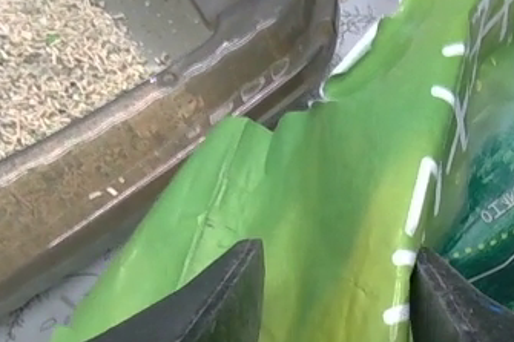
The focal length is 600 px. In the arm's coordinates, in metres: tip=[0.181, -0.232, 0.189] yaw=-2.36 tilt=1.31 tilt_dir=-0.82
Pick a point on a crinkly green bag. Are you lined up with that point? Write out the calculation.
Crinkly green bag: at (419, 152)
Going straight down, the gripper lands at: (335, 257)
Error right in the picture ≈ 0.018 m
Error up in the picture ≈ 0.020 m
Picture right, in the arm's axes = (cos(yaw), sin(yaw)) = (cos(-2.36), sin(-2.36)) = (-0.710, -0.704)
Picture up, in the arm's axes = (-sin(yaw), cos(yaw)) = (0.704, -0.710)
Move = error right · picture right + error up · picture up = 0.018 · (-0.710, -0.704) + 0.020 · (0.704, -0.710) = (0.001, -0.027) m
New position = tip + move = (0.181, -0.232) + (0.001, -0.027) = (0.182, -0.259) m
Distance to move = √(0.001² + (-0.027)²) = 0.027 m
Lined up (within 0.02 m)? 0.027 ≥ 0.02, so no
